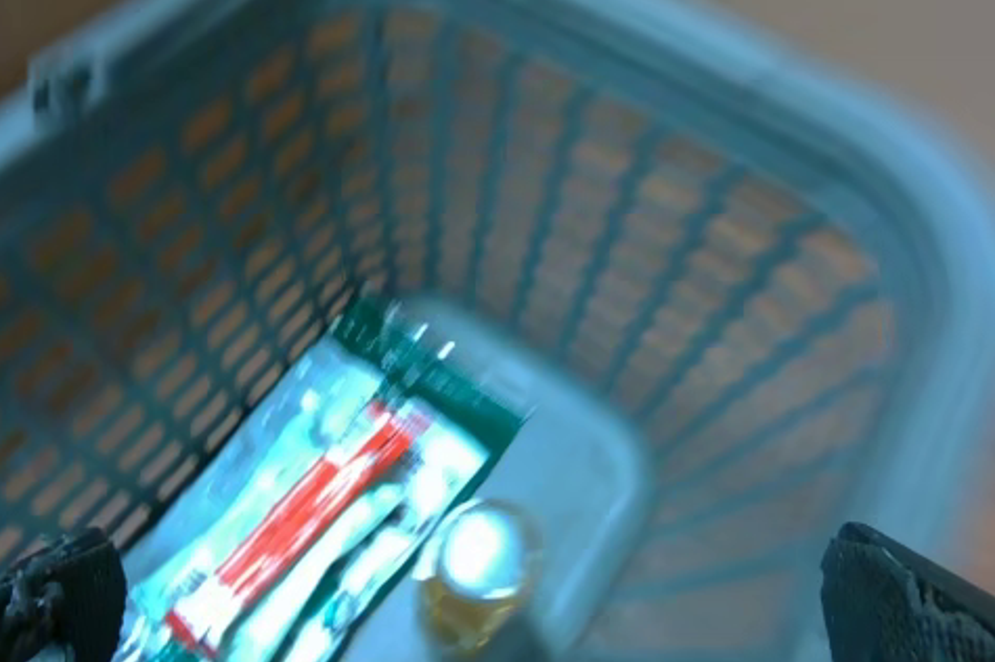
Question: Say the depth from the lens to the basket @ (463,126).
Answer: approximately 0.34 m

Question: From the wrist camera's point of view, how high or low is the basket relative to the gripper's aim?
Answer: 0.01 m up

